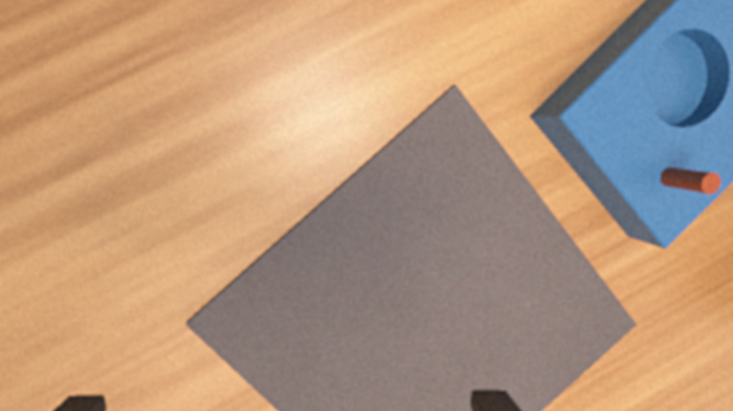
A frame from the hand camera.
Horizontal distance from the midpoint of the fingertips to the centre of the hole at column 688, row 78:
0.136m
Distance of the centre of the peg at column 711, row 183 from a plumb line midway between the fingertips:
0.122m
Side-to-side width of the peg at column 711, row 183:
0.006m
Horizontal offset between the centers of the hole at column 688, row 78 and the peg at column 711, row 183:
0.029m
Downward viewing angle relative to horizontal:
74°
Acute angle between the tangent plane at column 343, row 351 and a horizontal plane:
0°
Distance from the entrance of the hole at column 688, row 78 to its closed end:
0.008m
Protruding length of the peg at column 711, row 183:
0.014m
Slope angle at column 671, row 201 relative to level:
0°
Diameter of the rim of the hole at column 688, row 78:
0.028m
